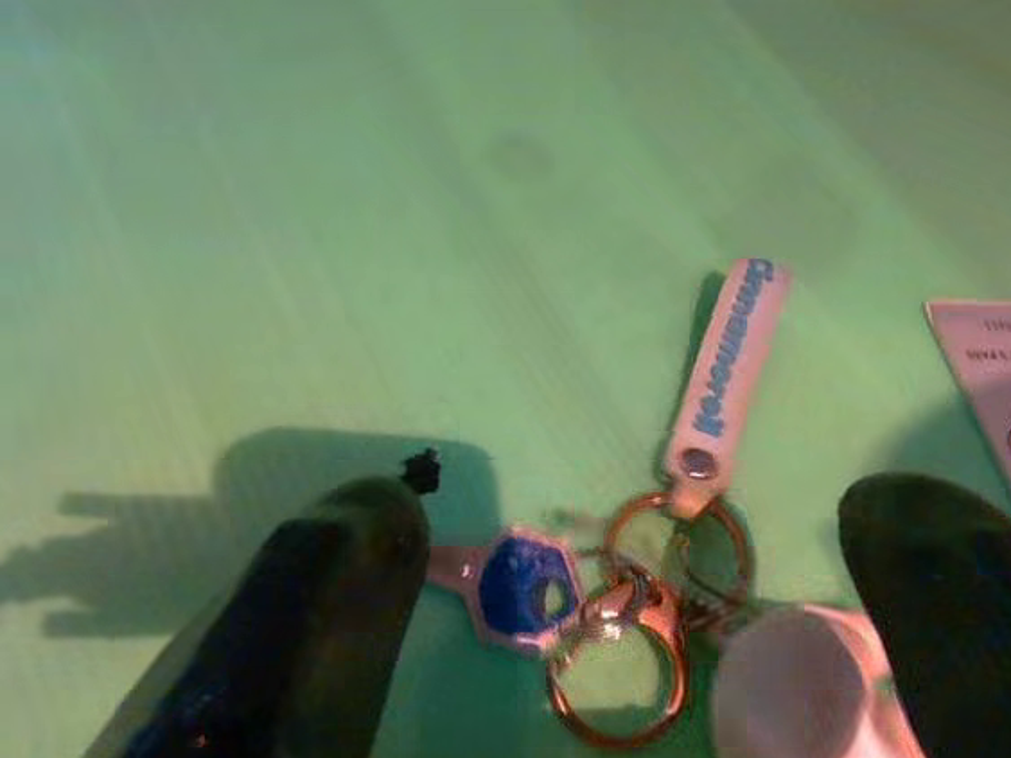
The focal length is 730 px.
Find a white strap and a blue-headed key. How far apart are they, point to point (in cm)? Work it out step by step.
White strap: at (728, 369), depth ≈ 17.8 cm
Blue-headed key: at (525, 586), depth ≈ 14.3 cm
Difference across the image ≈ 6.5 cm
Depth difference = 17.8 − 14.3 = 3.5 cm
Straight-line distance = √(difference across the image² + depth difference²) = √(6.5² + 3.5²) = 7.4 cm
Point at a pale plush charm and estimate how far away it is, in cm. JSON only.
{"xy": [817, 728], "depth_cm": 11.8}
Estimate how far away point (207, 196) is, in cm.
17.5
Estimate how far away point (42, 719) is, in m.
0.117
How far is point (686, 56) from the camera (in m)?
0.257
